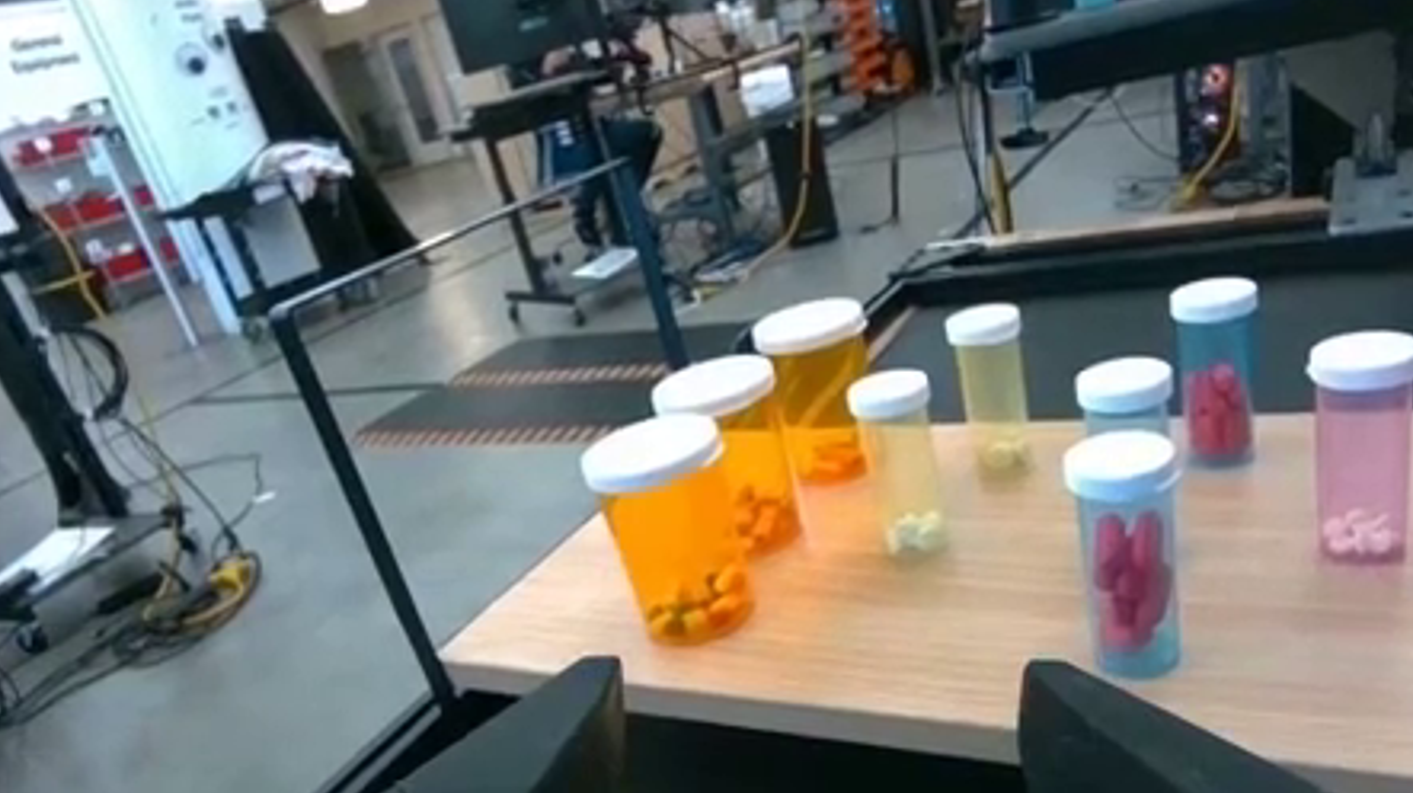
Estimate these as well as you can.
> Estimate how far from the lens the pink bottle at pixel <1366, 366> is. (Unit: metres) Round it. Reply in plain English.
Looking through the camera, the pink bottle at pixel <1366, 366> is about 0.27m away.
